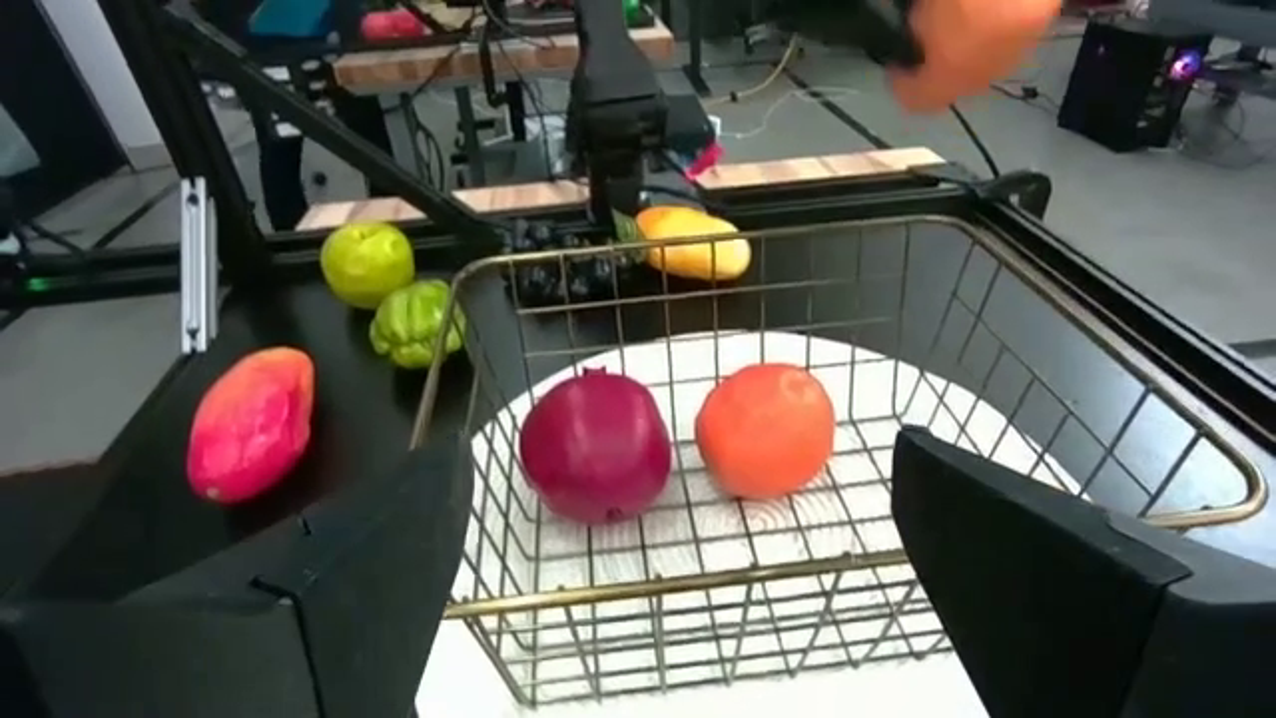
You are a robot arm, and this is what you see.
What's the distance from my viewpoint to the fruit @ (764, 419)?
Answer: 13 inches
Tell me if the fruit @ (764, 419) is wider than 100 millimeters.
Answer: No
